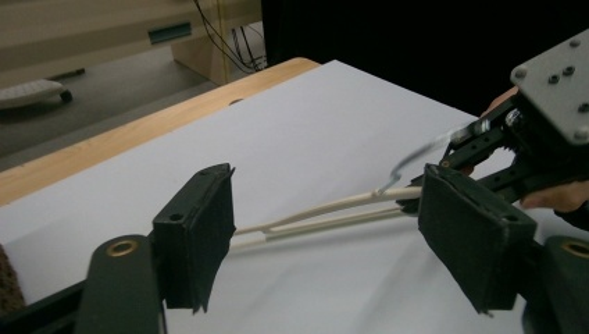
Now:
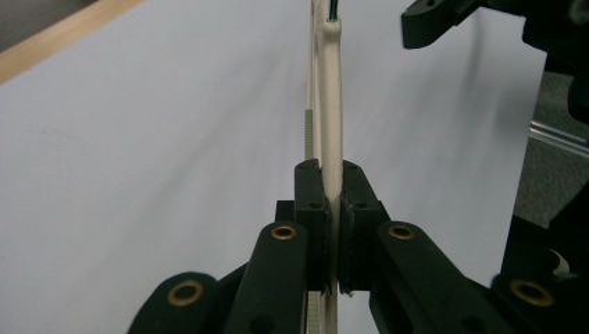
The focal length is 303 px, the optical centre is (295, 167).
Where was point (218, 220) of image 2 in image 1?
[304, 280]
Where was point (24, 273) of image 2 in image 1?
hidden
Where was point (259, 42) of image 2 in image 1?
[345, 139]
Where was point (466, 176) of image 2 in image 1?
hidden
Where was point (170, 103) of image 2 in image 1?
[271, 176]
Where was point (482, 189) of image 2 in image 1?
hidden
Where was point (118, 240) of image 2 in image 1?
[223, 278]
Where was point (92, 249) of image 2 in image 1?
hidden
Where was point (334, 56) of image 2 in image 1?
moved
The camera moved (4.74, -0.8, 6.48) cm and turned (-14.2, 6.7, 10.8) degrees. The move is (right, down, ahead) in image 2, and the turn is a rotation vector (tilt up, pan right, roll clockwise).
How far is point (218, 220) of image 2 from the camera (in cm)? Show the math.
In image 1: (304, 280)
Lens distortion: small
With the camera's turn undone = (304, 280) rotated by (14.2, -6.7, -10.8) degrees = (282, 200)
Parallax in x = 282 - 218 = 64 px
Pixels from centre = 282 - 295 = -13 px
Depth = (focal length * move right - pixels from centre * move ahead) / parallax = (303 * 4.74 - (-13) * 6.48) / 64 = (1436.22 - (-84.24)) / 64 = 1520.46 / 64 = 23.8 cm
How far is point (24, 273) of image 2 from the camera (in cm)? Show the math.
In image 1: hidden, so can't triangulate
Depth by eye ~ 21.3 cm
